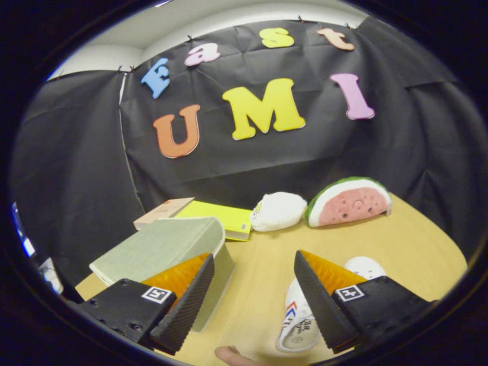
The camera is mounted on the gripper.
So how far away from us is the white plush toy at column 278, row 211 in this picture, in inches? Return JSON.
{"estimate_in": 19.2}

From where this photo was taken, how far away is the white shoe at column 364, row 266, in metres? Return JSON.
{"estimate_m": 0.219}

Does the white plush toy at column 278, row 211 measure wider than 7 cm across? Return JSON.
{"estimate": true}

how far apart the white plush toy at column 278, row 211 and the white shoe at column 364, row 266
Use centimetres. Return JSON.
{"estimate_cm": 31.2}

